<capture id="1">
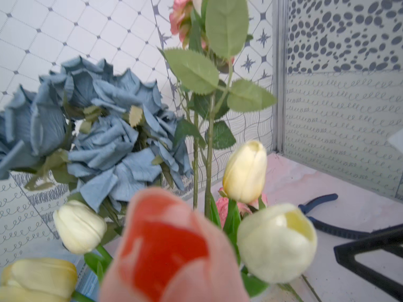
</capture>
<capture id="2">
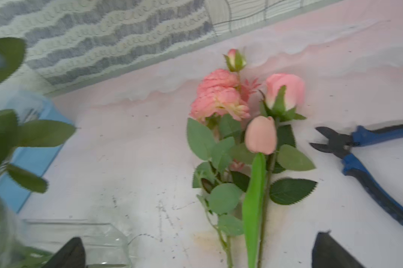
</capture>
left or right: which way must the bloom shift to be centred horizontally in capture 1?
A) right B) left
B
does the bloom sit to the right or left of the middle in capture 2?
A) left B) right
B
